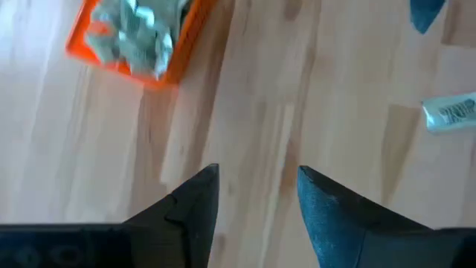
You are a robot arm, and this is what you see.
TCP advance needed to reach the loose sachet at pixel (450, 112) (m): 0.137
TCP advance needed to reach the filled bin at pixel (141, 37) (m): 0.153
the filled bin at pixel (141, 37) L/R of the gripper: left
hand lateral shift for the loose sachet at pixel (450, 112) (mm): right by 201
